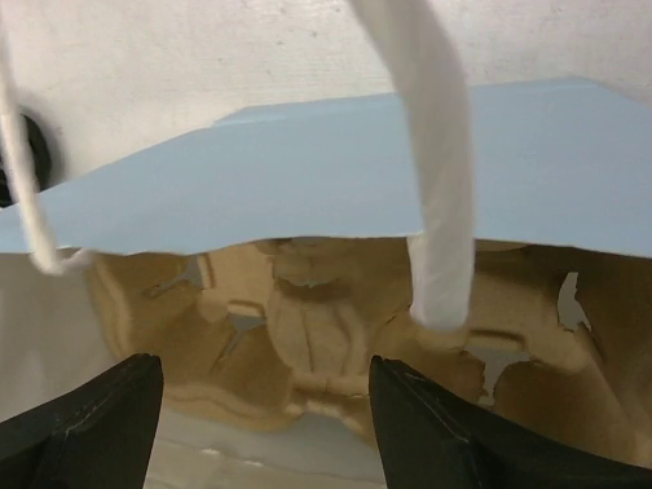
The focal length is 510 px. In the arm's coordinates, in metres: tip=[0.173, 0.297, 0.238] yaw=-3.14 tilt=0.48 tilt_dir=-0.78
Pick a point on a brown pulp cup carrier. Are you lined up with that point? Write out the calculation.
Brown pulp cup carrier: pixel (307, 302)
Going straight down, the gripper lands at: (287, 278)
Error right in the picture ~ 0.008 m
Error up in the picture ~ -0.005 m
Picture right, in the arm's axes = (cos(yaw), sin(yaw)) = (cos(-3.14), sin(-3.14)) = (-1.000, -0.002)
Picture up, in the arm's axes = (-sin(yaw), cos(yaw)) = (0.002, -1.000)
Move = error right * picture right + error up * picture up = 0.008 * (-1.000, -0.002) + (-0.005) * (0.002, -1.000) = (-0.008, 0.005) m
New position = tip + move = (0.173, 0.297) + (-0.008, 0.005) = (0.165, 0.302) m
Distance to move = sqrt((-0.008)**2 + 0.005**2) = 0.009 m
Lined up (within 0.02 m)? 0.009 < 0.02, so yes
